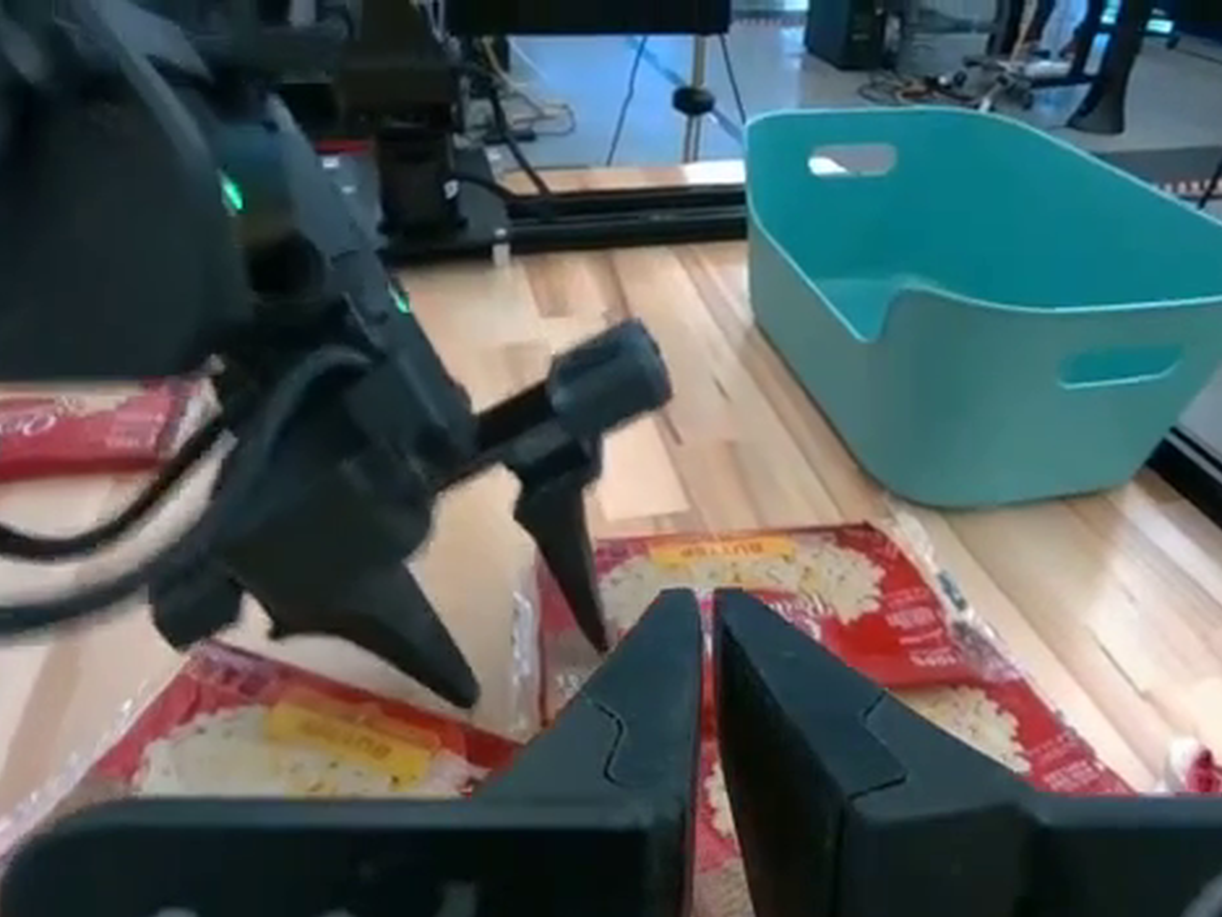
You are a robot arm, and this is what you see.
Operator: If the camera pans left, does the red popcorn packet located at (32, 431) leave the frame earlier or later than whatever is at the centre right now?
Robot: later
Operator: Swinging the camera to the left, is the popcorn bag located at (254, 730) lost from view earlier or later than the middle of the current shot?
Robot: later
